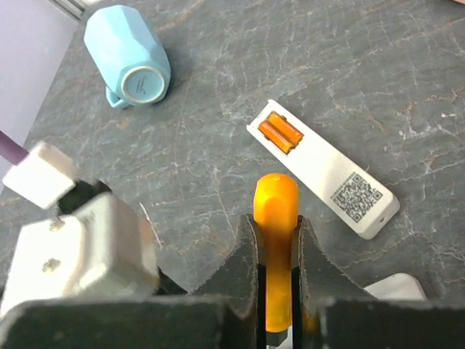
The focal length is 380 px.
Operator: Could you tell me the width of the blue mug at [135, 65] (m)?
Robot: 0.075
Operator: how long is the thing, the blue mug at [135, 65]
Report lengths in m.
Robot: 0.123
Operator: Kindly provide the distance between the screwdriver at [275, 201] and the blue mug at [135, 65]. Report lengths in m.
Robot: 0.335
